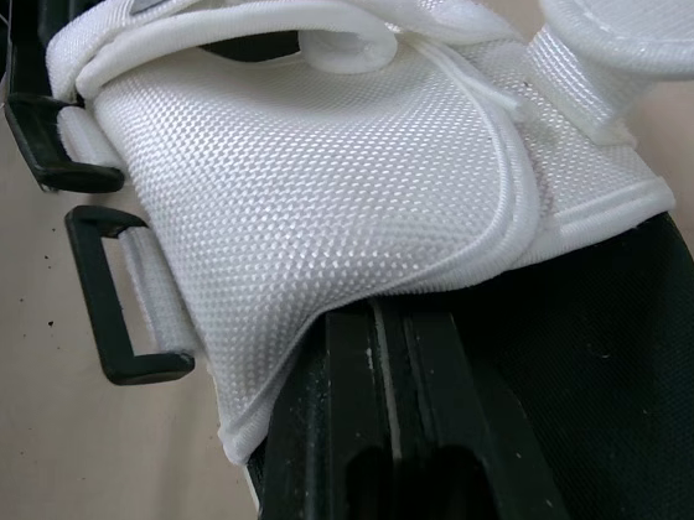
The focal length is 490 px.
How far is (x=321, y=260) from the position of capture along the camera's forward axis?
0.068 m

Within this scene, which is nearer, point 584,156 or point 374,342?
point 374,342

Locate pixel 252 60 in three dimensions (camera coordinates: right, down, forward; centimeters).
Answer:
(-1.9, -3.9, 9.4)

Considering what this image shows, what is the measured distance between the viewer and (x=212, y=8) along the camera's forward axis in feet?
0.288

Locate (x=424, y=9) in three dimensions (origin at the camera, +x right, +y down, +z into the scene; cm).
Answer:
(1.6, -5.3, 10.2)

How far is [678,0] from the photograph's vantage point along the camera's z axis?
66 millimetres

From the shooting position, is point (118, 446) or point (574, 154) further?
point (118, 446)

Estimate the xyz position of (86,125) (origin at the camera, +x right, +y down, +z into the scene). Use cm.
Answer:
(-4.9, -2.5, 9.0)

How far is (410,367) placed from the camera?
62 millimetres

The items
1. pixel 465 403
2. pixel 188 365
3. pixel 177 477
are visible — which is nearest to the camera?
pixel 465 403

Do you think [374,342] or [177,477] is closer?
[374,342]

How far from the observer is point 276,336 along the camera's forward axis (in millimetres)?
70

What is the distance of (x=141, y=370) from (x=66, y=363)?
6.8cm

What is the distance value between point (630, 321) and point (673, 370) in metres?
0.011

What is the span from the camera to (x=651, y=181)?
0.303 ft

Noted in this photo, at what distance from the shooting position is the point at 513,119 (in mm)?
89

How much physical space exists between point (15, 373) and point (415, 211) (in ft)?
0.403

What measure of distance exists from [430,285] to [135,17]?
0.234ft

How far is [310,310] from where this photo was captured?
69 mm

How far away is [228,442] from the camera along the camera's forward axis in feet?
0.273

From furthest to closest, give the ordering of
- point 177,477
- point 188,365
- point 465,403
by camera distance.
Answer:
point 177,477 → point 188,365 → point 465,403

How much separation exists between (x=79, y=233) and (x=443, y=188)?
6.4cm

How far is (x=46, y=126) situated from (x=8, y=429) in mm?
83
